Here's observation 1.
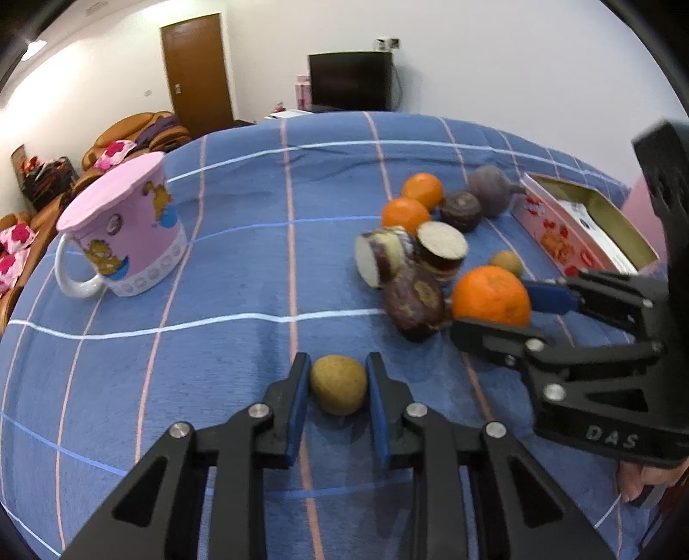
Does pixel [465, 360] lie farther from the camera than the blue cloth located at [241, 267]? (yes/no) no
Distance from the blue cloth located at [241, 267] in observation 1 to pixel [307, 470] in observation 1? 5.2 inches
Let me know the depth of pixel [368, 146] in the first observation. 9.0 inches
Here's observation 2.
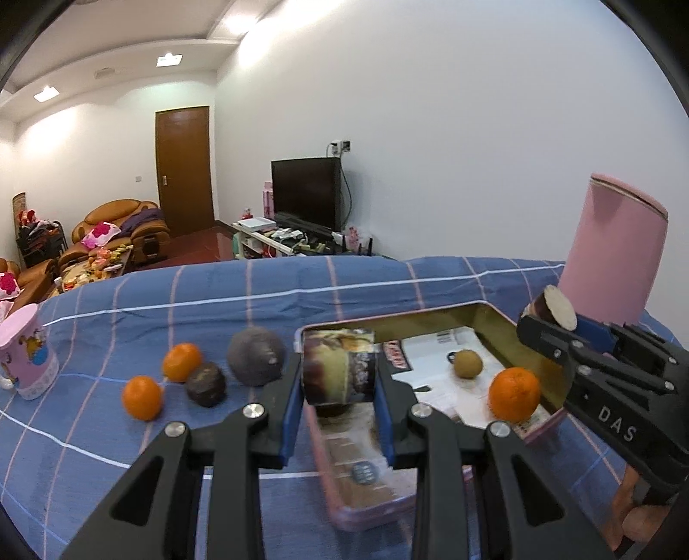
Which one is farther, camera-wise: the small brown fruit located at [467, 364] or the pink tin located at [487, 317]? the pink tin
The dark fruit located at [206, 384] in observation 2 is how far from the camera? 7.1 inches
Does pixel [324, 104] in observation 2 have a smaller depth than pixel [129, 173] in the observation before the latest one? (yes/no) no
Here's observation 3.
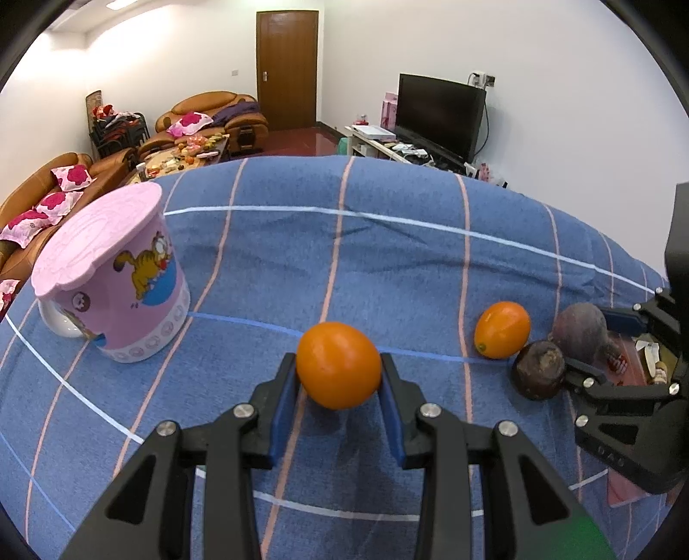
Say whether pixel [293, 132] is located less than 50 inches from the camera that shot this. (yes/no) no
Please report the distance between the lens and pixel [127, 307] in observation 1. 6.1 inches
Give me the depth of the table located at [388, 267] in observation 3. 6.8 inches
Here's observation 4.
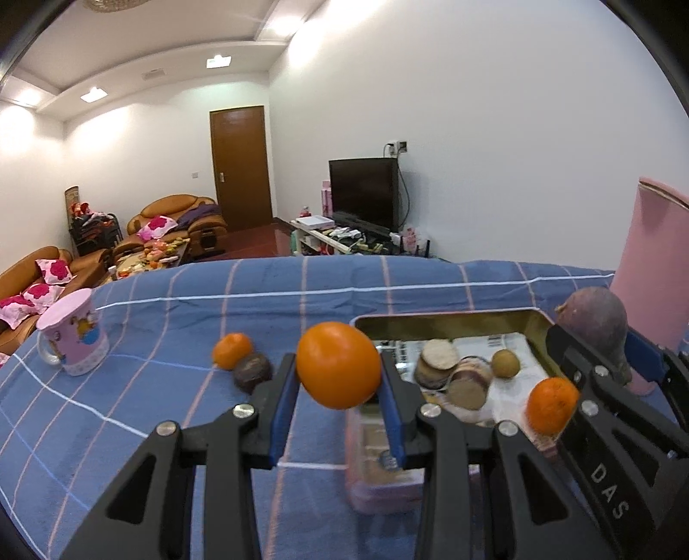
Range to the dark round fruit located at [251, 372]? 8.0 inches
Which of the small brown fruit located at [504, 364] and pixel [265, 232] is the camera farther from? pixel [265, 232]
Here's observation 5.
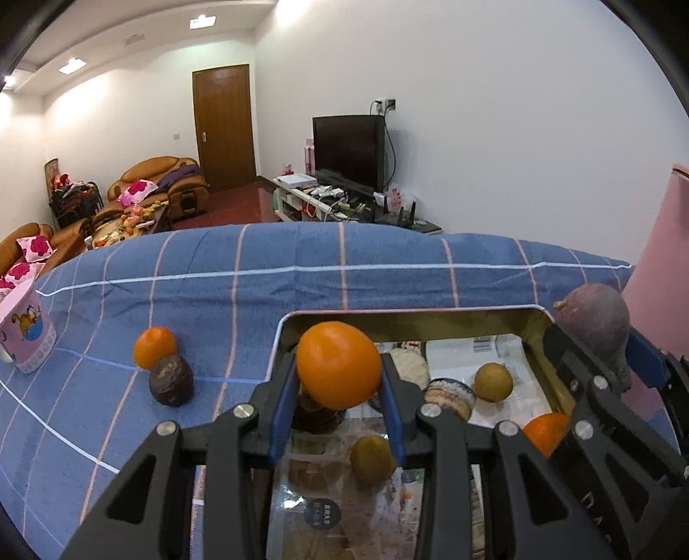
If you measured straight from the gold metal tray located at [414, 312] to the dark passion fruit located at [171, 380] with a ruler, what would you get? 6.6 inches
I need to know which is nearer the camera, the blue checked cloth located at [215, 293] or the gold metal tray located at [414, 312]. the gold metal tray
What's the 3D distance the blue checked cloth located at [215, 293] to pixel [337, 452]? 6.1 inches
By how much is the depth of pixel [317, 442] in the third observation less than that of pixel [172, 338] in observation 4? 6.2 inches
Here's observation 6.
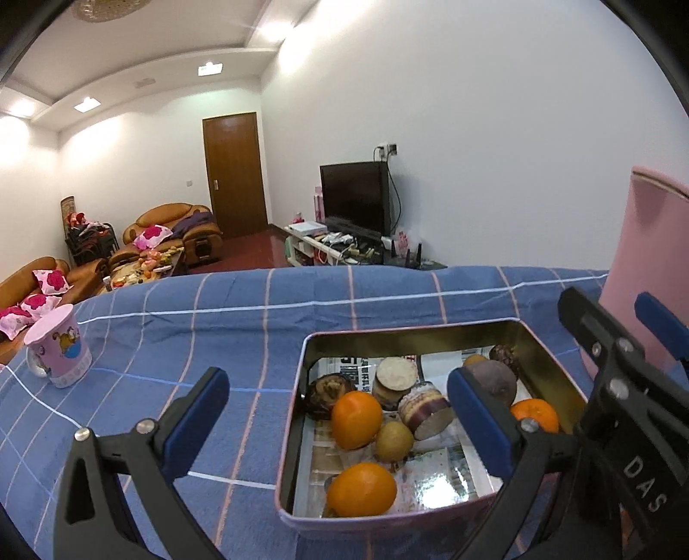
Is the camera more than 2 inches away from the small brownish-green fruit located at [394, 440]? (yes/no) yes
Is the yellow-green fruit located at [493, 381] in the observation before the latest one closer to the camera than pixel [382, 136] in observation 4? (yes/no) yes
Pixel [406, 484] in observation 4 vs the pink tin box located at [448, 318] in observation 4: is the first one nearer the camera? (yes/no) yes
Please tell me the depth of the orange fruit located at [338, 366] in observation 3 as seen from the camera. 3.7 inches
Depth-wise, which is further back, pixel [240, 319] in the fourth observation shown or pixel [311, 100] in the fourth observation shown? pixel [311, 100] in the fourth observation shown
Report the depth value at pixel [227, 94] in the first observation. 113.5 inches
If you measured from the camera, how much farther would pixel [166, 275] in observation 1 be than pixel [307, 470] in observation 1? 3.2 inches
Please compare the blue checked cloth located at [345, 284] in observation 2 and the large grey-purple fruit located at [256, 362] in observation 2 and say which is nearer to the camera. the large grey-purple fruit
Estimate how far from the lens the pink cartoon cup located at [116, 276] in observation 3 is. 3.7 inches
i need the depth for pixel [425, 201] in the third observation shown 6.8 inches
